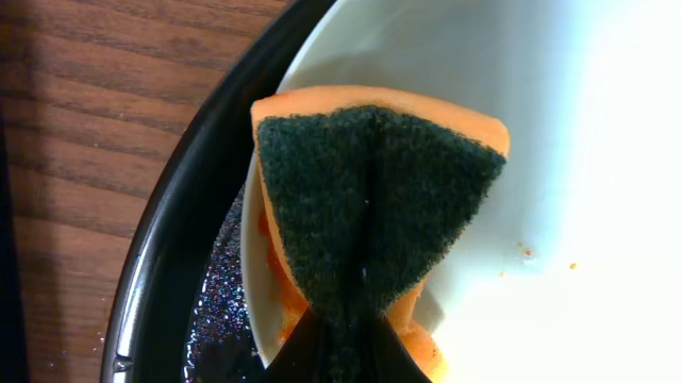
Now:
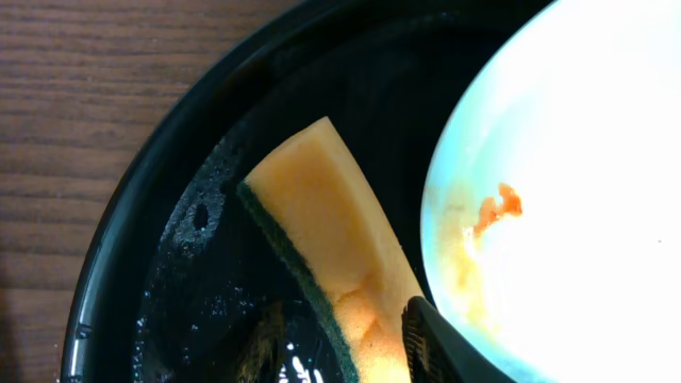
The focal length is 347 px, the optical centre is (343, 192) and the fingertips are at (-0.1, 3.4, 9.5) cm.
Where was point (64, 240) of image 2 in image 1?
[122, 176]
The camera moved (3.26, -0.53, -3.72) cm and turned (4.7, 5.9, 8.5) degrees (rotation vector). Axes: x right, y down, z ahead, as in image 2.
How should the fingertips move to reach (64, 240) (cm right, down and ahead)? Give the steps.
In image 1: (122, 176)
Lens distortion: small
Without the rotation = (122, 176) rotated by (-4.7, -5.9, -8.5) degrees = (69, 243)
Disparity in x = 69 − 64 = 5 px, too small to triangulate
Estimated depth ≈ 14.0 cm
Right of the camera ≈ -11.4 cm
Down from the camera ≈ 2.0 cm
From the fingertips = (right, down, depth) − fingertips = (-11.4, 2.0, 14.0) − (-0.1, 3.4, 9.5) = (-11.3, -1.4, 4.5) cm
Between the fingers? no
